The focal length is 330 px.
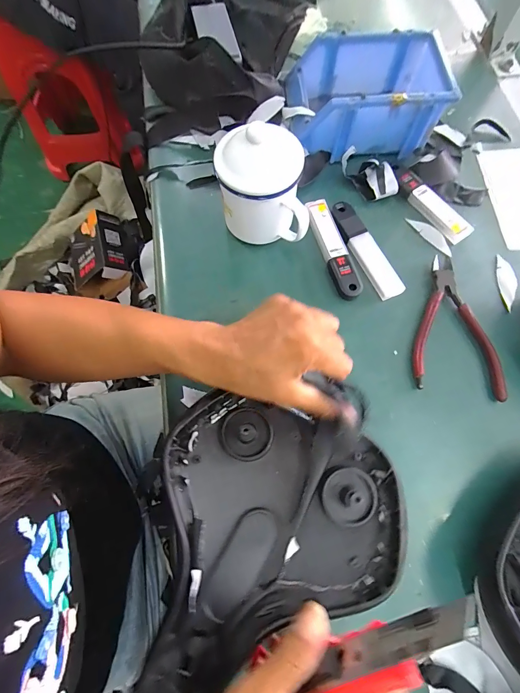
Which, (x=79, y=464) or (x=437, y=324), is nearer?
(x=437, y=324)

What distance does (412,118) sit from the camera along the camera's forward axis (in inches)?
15.22

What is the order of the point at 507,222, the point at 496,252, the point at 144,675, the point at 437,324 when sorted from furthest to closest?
the point at 507,222
the point at 496,252
the point at 437,324
the point at 144,675

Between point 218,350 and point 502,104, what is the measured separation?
1.843ft

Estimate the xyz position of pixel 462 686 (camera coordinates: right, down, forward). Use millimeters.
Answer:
(150, 252, 247)

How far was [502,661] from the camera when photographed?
0.840ft

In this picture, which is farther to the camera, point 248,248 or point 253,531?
point 248,248

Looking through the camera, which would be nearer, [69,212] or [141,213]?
[141,213]

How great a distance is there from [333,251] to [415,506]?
0.264 metres

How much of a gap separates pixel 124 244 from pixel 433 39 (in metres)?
0.651

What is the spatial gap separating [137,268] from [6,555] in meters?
0.675

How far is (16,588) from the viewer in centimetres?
16.1

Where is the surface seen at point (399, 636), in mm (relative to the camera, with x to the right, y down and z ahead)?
(74, 153, 177)

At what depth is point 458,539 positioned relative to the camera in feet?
0.933

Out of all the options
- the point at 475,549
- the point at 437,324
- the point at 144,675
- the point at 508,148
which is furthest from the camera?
the point at 508,148

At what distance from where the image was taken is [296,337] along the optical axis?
23.3cm

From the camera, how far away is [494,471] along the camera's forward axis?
304 mm

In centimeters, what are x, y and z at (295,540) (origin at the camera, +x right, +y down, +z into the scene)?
(2.6, 14.0, 24.1)

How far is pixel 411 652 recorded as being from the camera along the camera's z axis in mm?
166

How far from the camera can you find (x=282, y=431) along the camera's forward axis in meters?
0.277

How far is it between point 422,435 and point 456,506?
0.210 feet

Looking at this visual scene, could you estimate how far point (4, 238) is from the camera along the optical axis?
141.1 cm

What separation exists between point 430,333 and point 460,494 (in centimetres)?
15.2
